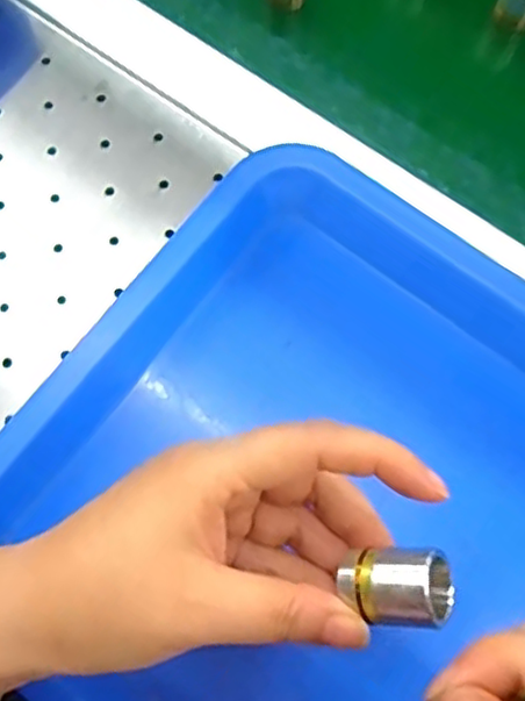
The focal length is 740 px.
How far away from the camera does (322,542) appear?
25.9cm

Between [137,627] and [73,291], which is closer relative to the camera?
[137,627]

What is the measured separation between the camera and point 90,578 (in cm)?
21.4

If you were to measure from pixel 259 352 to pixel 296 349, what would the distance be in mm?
18

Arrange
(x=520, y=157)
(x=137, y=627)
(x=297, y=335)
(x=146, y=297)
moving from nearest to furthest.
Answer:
(x=137, y=627) < (x=146, y=297) < (x=297, y=335) < (x=520, y=157)

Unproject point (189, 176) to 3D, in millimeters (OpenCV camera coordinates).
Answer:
(-37, -90, 378)

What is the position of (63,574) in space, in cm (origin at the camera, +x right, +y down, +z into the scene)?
(-5.8, 6.6, 21.6)

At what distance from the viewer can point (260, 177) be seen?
342 mm

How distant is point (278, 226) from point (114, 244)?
0.083m

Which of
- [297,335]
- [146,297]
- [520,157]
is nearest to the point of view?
[146,297]

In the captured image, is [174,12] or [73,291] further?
[174,12]

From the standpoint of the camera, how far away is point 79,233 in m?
0.369

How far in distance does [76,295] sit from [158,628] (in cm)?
19.4

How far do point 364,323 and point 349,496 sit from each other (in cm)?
13.1

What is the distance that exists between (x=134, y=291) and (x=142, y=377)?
0.042 metres

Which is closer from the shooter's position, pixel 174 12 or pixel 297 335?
pixel 297 335

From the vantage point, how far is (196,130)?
383 millimetres

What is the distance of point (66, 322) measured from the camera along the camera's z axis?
36.0 cm

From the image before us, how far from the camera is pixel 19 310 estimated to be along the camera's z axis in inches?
14.12

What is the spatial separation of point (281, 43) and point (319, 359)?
7.16 inches

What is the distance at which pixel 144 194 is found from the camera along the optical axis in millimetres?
375

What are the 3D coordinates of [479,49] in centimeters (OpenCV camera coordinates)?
(12.8, -17.8, 43.9)

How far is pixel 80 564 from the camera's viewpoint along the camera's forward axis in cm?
21.7
